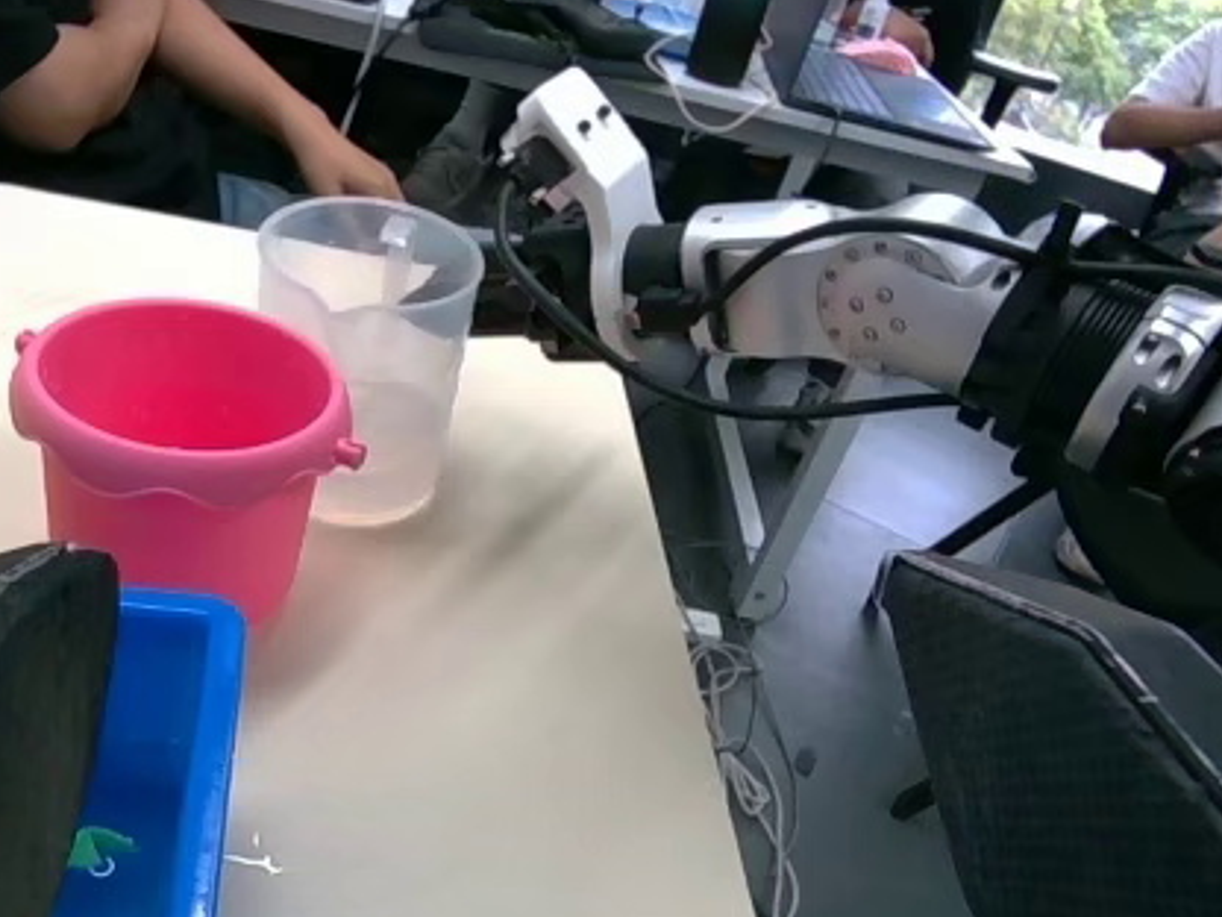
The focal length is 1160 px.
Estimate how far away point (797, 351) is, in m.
0.426
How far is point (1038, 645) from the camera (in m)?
0.075
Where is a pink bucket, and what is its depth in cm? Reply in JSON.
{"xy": [192, 421], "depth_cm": 42.1}
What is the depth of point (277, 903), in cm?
31.7
